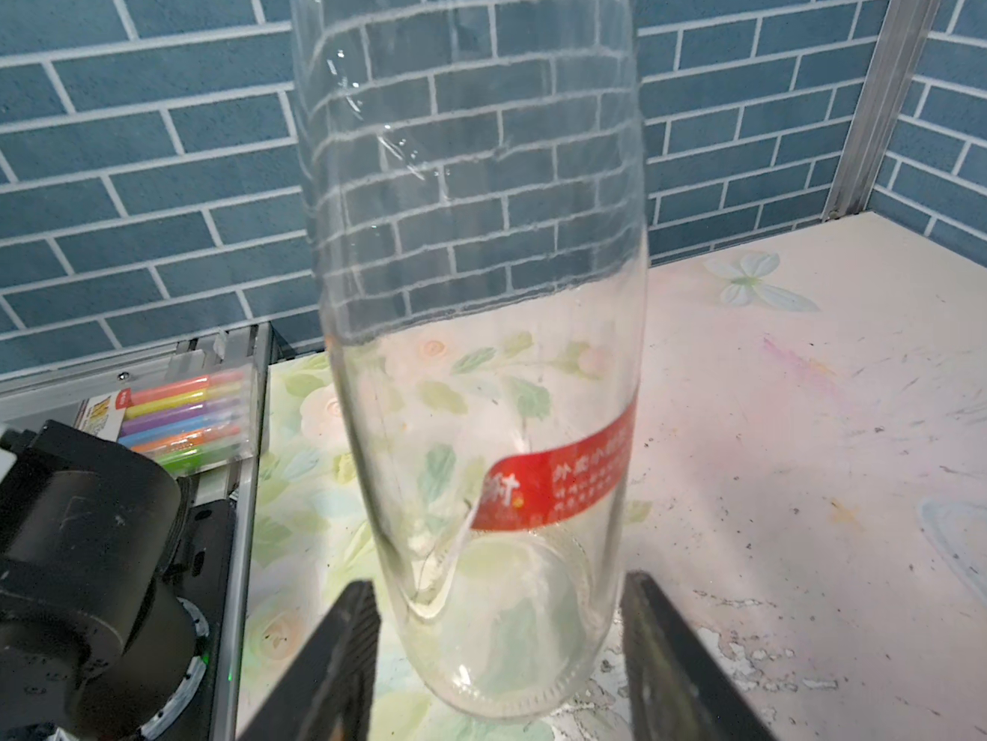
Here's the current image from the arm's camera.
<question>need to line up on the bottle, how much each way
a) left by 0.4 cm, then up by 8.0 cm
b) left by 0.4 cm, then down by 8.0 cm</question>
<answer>a</answer>
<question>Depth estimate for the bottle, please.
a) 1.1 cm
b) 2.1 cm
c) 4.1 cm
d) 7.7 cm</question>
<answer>d</answer>
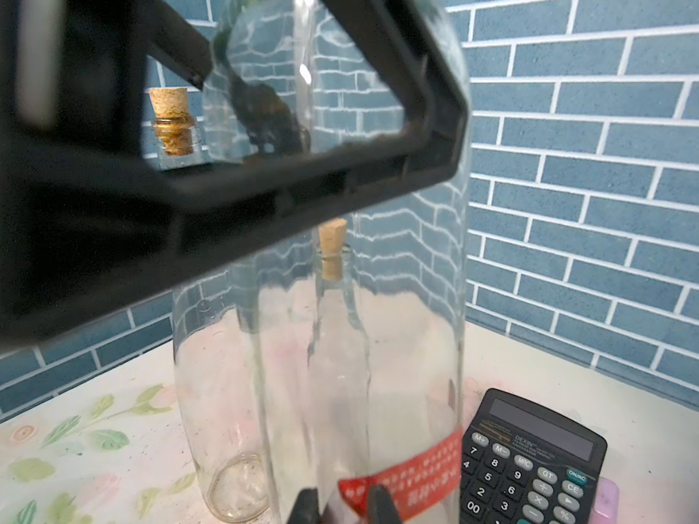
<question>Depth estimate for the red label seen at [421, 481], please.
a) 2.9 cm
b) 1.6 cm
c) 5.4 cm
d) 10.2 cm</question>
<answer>d</answer>
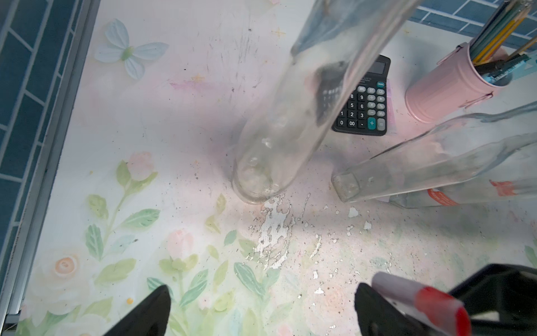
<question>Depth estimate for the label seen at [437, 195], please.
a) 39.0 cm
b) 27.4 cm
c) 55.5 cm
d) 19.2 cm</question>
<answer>b</answer>
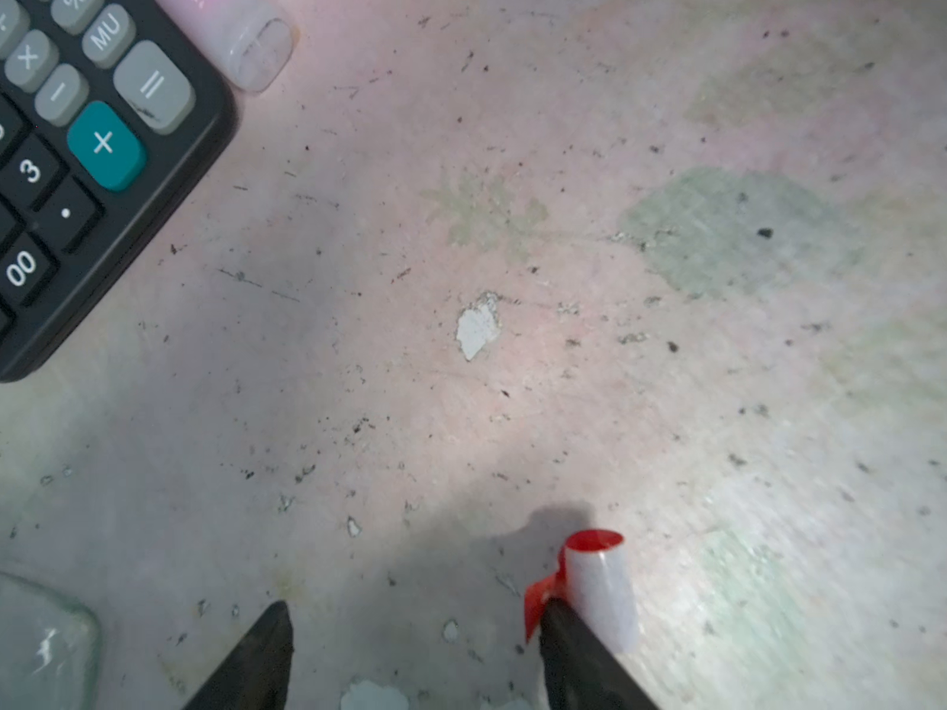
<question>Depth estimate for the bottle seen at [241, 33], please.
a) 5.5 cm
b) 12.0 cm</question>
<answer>b</answer>
